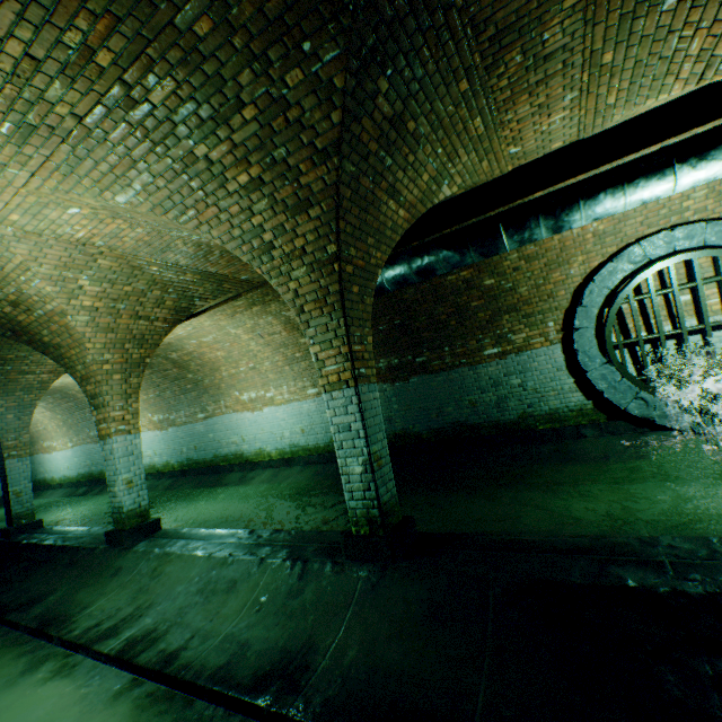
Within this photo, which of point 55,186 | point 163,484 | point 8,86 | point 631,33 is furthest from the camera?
point 163,484

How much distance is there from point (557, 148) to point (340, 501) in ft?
23.8

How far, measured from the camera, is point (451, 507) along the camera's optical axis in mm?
6117

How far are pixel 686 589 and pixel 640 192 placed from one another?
14.6 feet

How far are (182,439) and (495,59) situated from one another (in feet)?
45.8

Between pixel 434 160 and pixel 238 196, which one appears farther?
pixel 434 160

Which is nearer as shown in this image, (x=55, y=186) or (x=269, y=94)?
(x=269, y=94)

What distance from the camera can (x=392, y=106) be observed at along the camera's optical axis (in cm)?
314

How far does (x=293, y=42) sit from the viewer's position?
8.23ft

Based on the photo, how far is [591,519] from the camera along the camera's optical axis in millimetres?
4422

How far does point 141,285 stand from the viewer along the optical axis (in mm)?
5977

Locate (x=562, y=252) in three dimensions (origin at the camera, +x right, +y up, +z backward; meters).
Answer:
(3.79, 2.05, -6.79)

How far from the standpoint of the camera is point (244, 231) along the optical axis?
3.81 m

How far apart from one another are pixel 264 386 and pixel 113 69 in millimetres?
9198

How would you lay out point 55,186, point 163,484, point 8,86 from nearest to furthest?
point 8,86, point 55,186, point 163,484

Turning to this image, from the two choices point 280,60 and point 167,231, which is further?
point 167,231

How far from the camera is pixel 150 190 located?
142 inches

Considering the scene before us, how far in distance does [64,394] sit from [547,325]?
60.0ft

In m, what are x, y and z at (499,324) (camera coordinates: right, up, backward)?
(2.98, 0.79, -7.78)

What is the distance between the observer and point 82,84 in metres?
2.56

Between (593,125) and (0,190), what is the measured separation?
6437 mm

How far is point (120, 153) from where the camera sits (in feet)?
10.7

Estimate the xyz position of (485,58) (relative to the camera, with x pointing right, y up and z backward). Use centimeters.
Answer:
(109, 266, -317)
